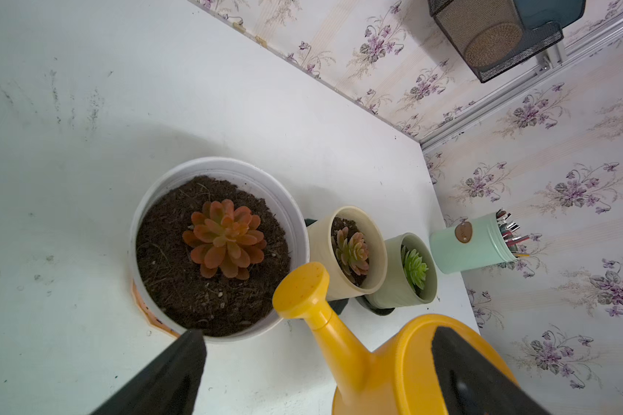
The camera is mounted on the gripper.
> What distance lies between the green pot located at (394, 294) and the tips of the gripper?
11.8 in
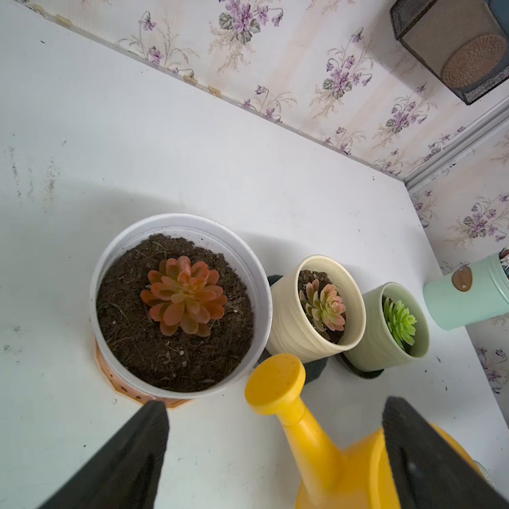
> What distance lies between the white pot located at (295, 338) and the tips of the gripper?
8.2 in
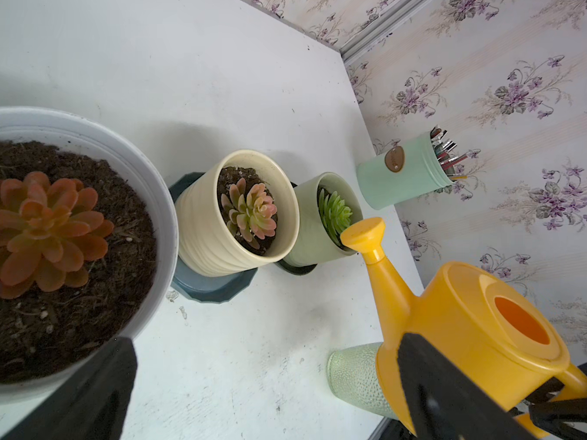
> What distance lies between the pink-green succulent located at (252, 210) and the tips of the gripper?
7.4 in
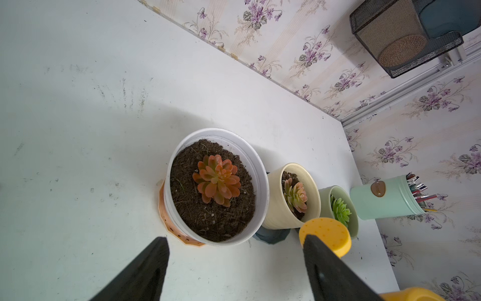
> What distance lies between the succulent located at (219, 185) and the tips of the gripper?
4.4 in
